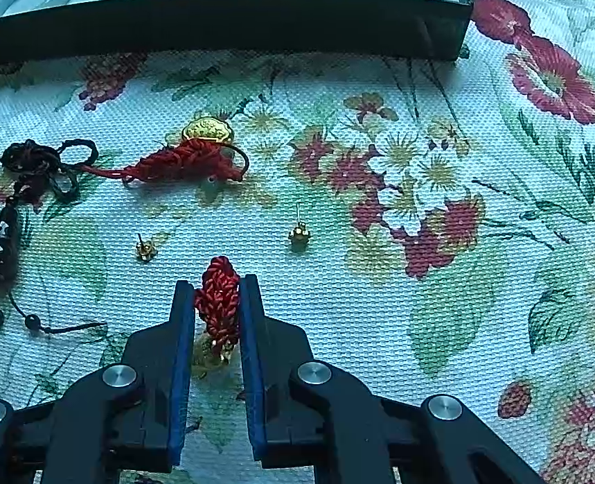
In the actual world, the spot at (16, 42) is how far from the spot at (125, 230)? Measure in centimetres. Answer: 14.3 cm
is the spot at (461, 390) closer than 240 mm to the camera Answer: yes
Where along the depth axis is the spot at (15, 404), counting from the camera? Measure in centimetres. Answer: 12.4 cm
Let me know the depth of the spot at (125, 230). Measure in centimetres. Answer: 15.4 cm
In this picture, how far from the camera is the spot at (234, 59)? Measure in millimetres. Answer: 190 mm
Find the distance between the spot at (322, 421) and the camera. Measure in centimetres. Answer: 7.4 cm
